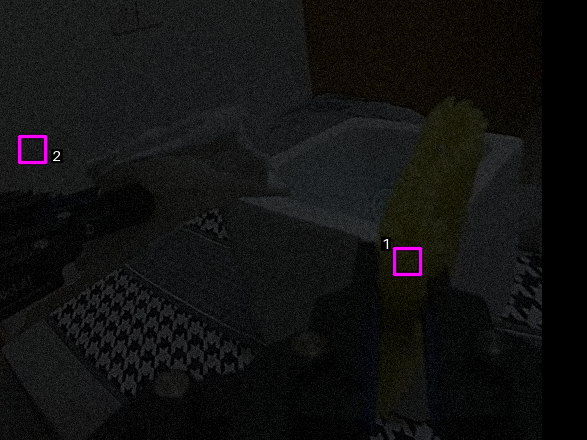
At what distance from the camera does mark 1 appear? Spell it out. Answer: four inches
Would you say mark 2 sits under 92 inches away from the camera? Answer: yes
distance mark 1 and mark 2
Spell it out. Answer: forty-six inches
